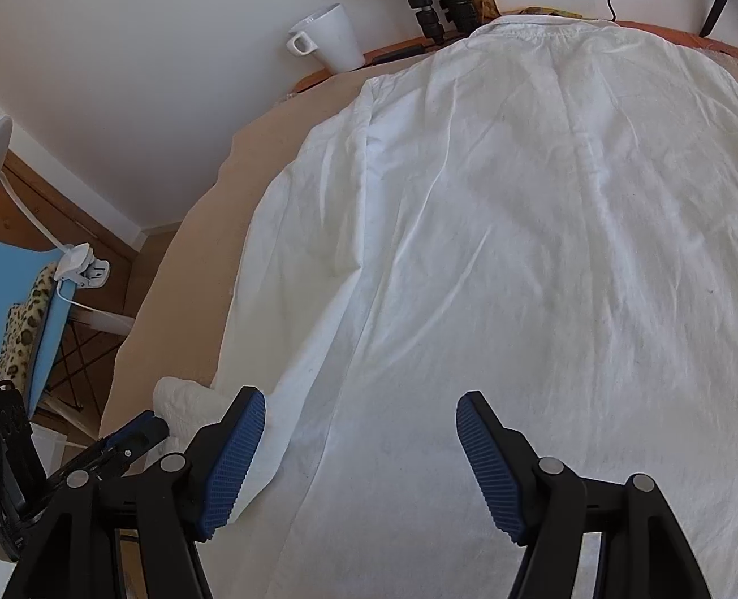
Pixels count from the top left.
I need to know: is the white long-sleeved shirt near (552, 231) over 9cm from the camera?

Yep.

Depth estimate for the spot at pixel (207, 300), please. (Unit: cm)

Roughly 27.5cm.

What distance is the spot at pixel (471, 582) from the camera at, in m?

Roughly 0.101m.

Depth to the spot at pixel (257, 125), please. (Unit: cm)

Roughly 41.0cm.

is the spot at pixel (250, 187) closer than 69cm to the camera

Yep.

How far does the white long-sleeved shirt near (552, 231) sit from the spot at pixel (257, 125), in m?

Roughly 0.403m.

